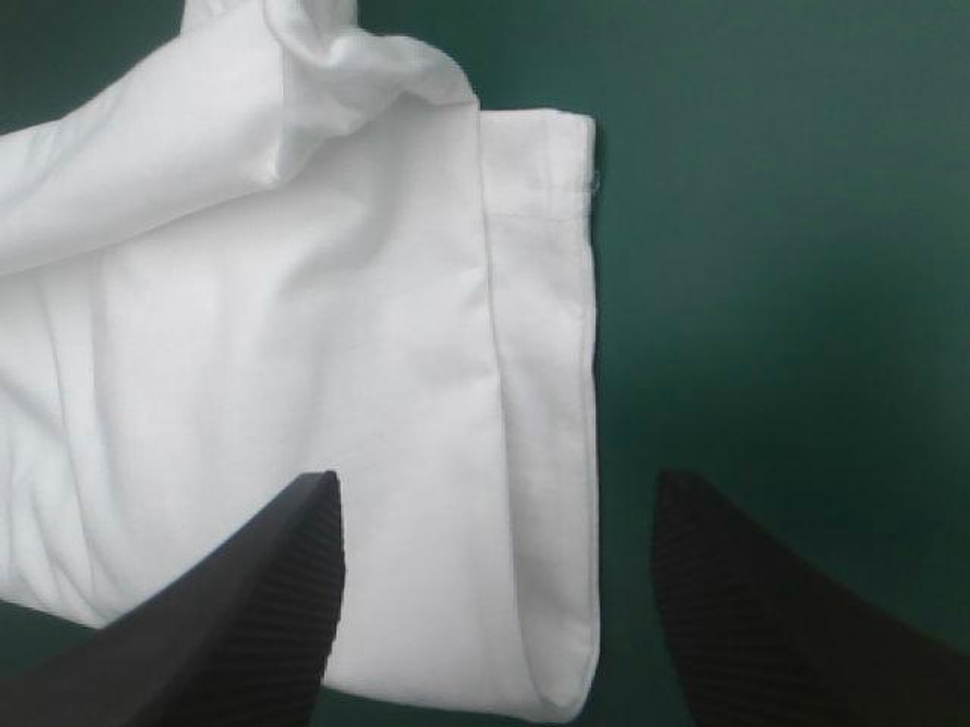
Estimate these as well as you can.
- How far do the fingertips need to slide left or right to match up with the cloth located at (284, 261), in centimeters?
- 5.4cm to the left
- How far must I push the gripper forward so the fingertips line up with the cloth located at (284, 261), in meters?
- 0.089m
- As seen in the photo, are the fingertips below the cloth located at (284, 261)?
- yes
